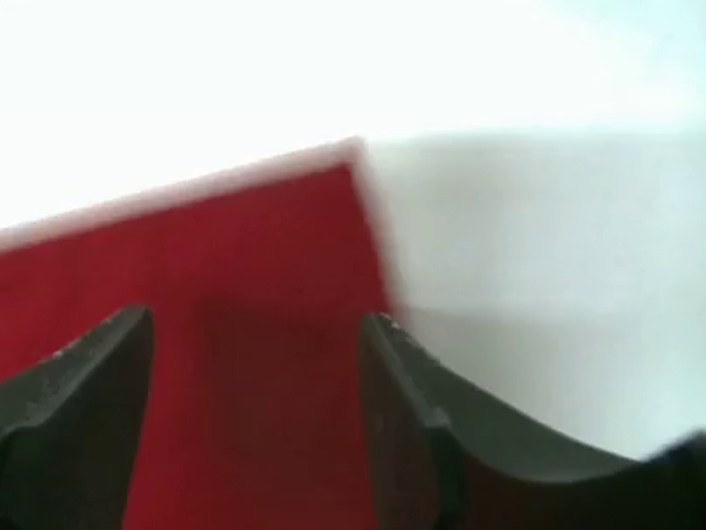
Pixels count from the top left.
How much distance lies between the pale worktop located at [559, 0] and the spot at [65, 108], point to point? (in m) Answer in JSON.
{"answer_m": 0.118}
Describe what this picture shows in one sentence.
A blurry close-up shows two dark gripper fingers over a flat, deep red, fabric-like item with a pale edge, lying on a whitish surface.
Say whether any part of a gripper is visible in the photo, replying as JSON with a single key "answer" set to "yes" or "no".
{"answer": "yes"}
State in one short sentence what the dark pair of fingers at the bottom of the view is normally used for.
They are used for grasping and holding objects.
